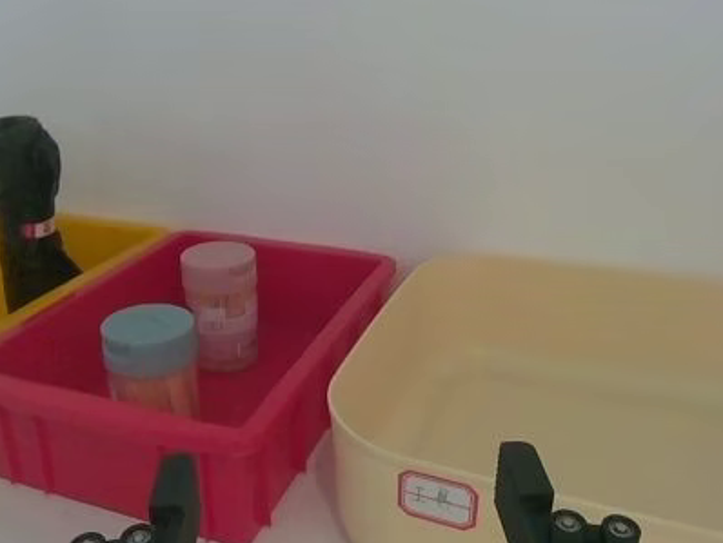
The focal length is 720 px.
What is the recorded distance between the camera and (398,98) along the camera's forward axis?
1.568 feet

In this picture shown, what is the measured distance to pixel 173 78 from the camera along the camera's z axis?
0.519 meters

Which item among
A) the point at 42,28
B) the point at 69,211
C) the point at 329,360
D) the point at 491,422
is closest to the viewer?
the point at 329,360

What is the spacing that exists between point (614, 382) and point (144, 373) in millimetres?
305

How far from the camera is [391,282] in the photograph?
1.723ft

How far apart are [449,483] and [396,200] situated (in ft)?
0.864

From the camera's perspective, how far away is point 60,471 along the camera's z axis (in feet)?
1.148

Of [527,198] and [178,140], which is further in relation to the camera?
[178,140]

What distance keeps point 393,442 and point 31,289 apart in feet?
0.909

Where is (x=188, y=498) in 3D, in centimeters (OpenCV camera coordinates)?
(-3.8, 5.0, 15.1)

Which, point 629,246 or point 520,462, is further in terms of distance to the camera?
point 629,246

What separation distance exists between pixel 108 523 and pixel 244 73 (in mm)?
311

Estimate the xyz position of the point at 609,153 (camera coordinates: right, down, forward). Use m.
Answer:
(0.152, -0.072, 0.453)

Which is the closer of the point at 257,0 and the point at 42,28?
the point at 257,0

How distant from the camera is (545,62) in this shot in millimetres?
444

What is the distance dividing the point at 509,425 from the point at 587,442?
4.6cm

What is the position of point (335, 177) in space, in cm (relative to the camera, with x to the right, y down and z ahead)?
(-1.9, -6.6, 51.1)

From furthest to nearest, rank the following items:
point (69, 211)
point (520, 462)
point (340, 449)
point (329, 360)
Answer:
point (69, 211)
point (329, 360)
point (340, 449)
point (520, 462)

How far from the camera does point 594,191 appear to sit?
0.464 meters

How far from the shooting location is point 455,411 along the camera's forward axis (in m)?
0.453

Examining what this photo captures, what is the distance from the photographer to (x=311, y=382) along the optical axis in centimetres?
36.5

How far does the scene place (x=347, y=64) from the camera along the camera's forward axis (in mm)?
479

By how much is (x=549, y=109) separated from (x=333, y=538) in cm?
28.7
